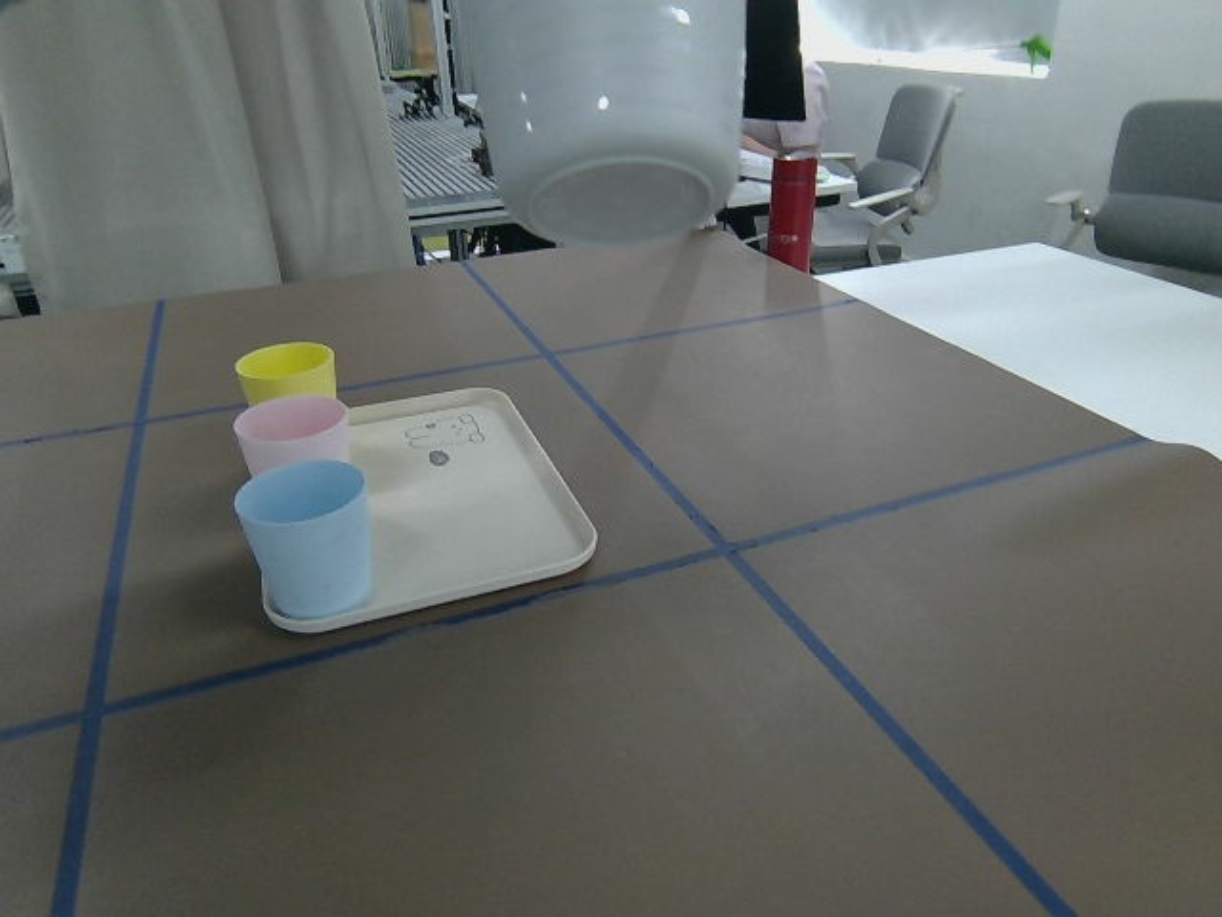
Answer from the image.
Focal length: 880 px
The object referred to as the cup at (333, 568) is roughly 9.7 centimetres long.
